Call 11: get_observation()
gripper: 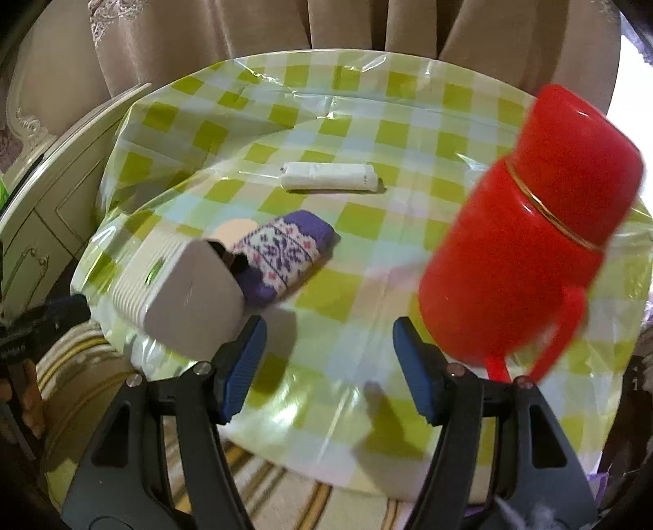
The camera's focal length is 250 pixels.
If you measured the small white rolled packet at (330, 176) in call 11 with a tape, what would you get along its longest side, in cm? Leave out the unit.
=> 13.8
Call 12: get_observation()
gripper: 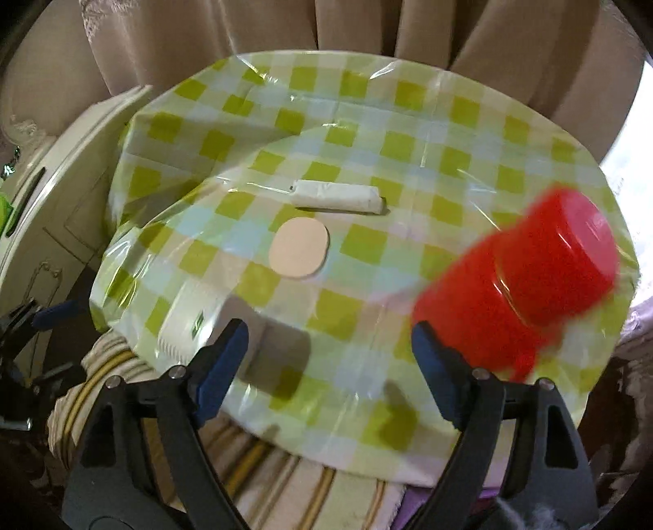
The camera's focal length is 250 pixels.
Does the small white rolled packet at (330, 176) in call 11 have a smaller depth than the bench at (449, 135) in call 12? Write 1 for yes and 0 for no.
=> 1
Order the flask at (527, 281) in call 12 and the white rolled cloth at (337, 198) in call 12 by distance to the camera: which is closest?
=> flask
